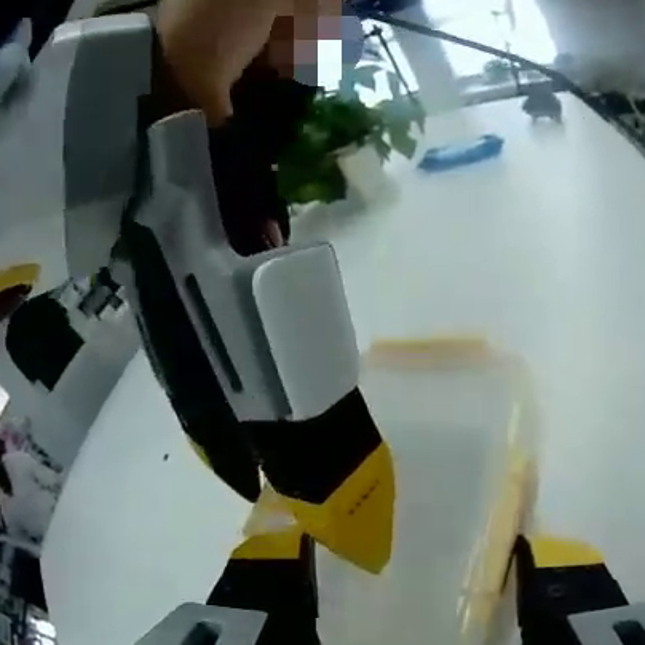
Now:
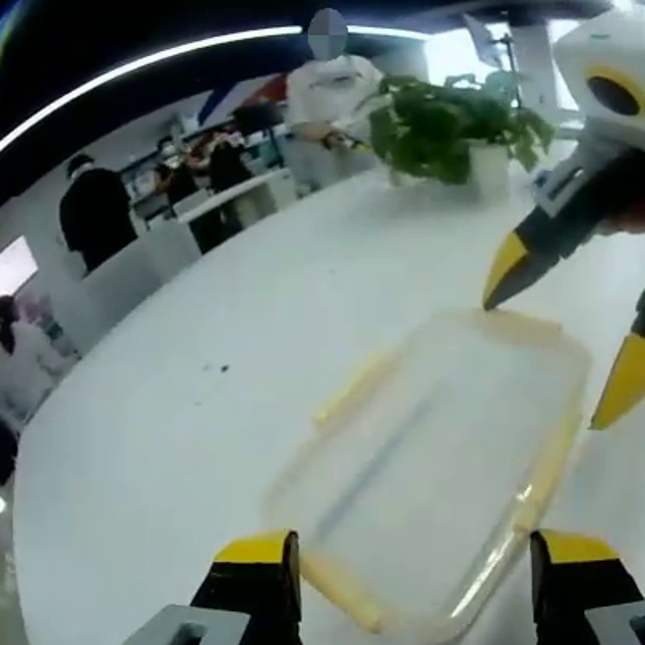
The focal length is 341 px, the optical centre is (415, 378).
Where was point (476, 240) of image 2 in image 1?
[360, 251]
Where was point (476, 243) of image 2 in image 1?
[359, 255]
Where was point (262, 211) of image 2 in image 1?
hidden
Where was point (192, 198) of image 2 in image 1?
hidden
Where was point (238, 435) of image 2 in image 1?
[184, 512]
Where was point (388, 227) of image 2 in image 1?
hidden
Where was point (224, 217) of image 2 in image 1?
hidden
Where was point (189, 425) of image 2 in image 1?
[152, 512]
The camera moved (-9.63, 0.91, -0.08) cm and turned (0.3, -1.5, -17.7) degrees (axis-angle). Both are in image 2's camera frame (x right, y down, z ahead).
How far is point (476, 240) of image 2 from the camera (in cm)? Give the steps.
In image 1: (360, 251)
Lens distortion: too large to triangulate
Estimated depth ~ 45.8 cm
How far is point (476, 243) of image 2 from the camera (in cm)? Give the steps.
In image 1: (359, 255)
Lens distortion: too large to triangulate
Estimated depth ~ 44.8 cm
